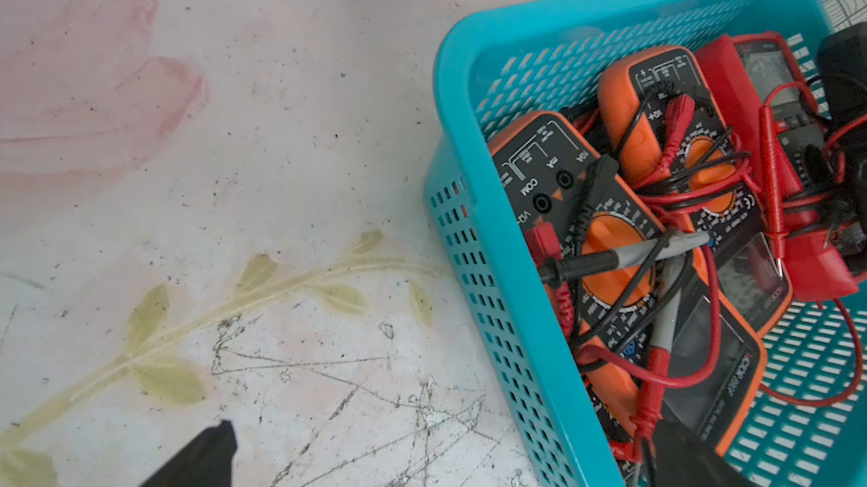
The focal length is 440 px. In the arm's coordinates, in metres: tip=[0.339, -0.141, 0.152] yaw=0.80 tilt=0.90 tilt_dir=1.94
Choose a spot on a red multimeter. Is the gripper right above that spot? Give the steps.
Red multimeter: pixel (750, 65)
Going straight down, the gripper lands at: (313, 401)
Gap right in the image ≈ 0.253 m
Gap up in the image ≈ 0.194 m
Image right, in the arm's axes = (cos(yaw), sin(yaw)) = (cos(0.80), sin(0.80)) = (0.697, 0.717)
Image up, in the arm's axes = (-sin(yaw), cos(yaw)) = (-0.717, 0.697)
Move = gap right · image right + gap up · image up = 0.253 · (0.697, 0.717) + 0.194 · (-0.717, 0.697) = (0.037, 0.317) m
Goal = tip + move = (0.339, -0.141) + (0.037, 0.317) = (0.376, 0.176) m
Length of the move = √(0.037² + 0.317²) = 0.319 m
Lined up (within 0.02 m)? 0.319 ≥ 0.02, so no
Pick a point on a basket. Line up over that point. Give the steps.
Basket: pixel (524, 57)
Going straight down, the gripper lands at: (313, 401)
Gap right in the image ≈ 0.059 m
Gap up in the image ≈ 0.137 m
Image right, in the arm's axes = (cos(yaw), sin(yaw)) = (cos(0.80), sin(0.80)) = (0.697, 0.717)
Image up, in the arm's axes = (-sin(yaw), cos(yaw)) = (-0.717, 0.697)
Move = gap right · image right + gap up · image up = 0.059 · (0.697, 0.717) + 0.137 · (-0.717, 0.697) = (-0.057, 0.138) m
Goal = tip + move = (0.339, -0.141) + (-0.057, 0.138) = (0.282, -0.003) m
Length of the move = √((-0.057)² + 0.138²) = 0.149 m
Lined up already (within 0.02 m)? 0.149 ≥ 0.02, so no
